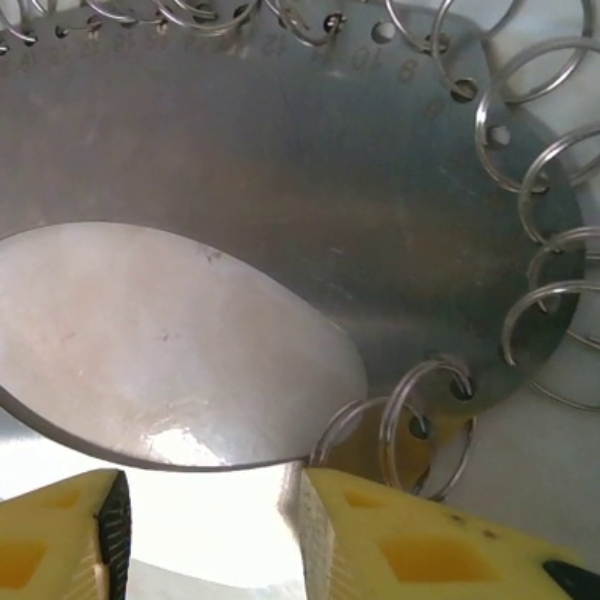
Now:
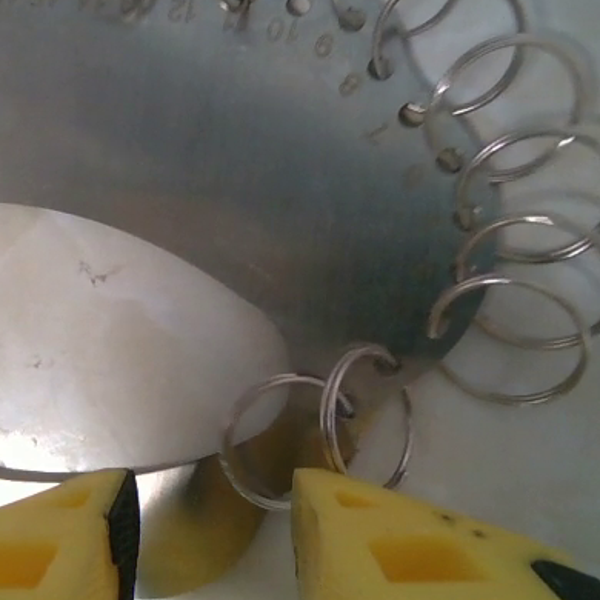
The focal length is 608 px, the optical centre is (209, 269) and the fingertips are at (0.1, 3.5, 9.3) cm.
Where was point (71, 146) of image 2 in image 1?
[178, 173]
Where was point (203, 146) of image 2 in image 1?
[296, 168]
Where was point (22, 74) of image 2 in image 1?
[141, 108]
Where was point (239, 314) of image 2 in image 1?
[324, 330]
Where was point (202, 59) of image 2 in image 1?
[292, 88]
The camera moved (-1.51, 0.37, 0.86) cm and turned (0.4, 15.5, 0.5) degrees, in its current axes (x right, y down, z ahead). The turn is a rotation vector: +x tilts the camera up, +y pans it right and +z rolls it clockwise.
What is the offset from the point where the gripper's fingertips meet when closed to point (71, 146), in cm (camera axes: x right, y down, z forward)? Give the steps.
In image 1: (178, 173)
Lens distortion: small
With the camera's turn undone = (178, 173) rotated by (-0.4, -15.5, -0.5) degrees = (6, 173)
Parallax in x = 6 - 71 = -65 px
Pixels from centre = 6 - 209 = -203 px
Depth = (focal length · move right - pixels from centre · move ahead) / parallax = (608 · (-1.51) - (-203) · 0.86) / (-65) = (-918.08 - (-174.58)) / (-65) = -743.5 / (-65) = 11.4 cm
Right of the camera = (x - centre x) · depth / focal length = (71 - 209) · 11.4 / 608 = -2.6 cm
Down from the camera = (y - centre y) · depth / focal length = (146 - 269) · 11.4 / 608 = -2.3 cm
Offset = (right, down, depth) - fingertips = (-2.6, -2.3, 11.4) - (0.1, 3.5, 9.3) = (-2.7, -5.8, 2.1) cm
Between the fingers? no
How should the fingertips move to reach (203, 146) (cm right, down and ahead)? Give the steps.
In image 1: (296, 168)
Lens distortion: small
With the camera's turn undone = (296, 168) rotated by (-0.4, -15.5, -0.5) degrees = (130, 173)
Parallax in x = 130 - 203 = -73 px
Pixels from centre = 130 - 209 = -79 px
Depth = (focal length · move right - pixels from centre · move ahead) / parallax = (608 · (-1.51) - (-79) · 0.86) / (-73) = (-918.08 - (-67.94)) / (-73) = -850.14 / (-73) = 11.6 cm
Right of the camera = (x - centre x) · depth / focal length = (203 - 209) · 11.6 / 608 = -0.1 cm
Down from the camera = (y - centre y) · depth / focal length = (146 - 269) · 11.6 / 608 = -2.3 cm
Offset = (right, down, depth) - fingertips = (-0.1, -2.3, 11.6) - (0.1, 3.5, 9.3) = (-0.2, -5.8, 2.3) cm
Between the fingers? no
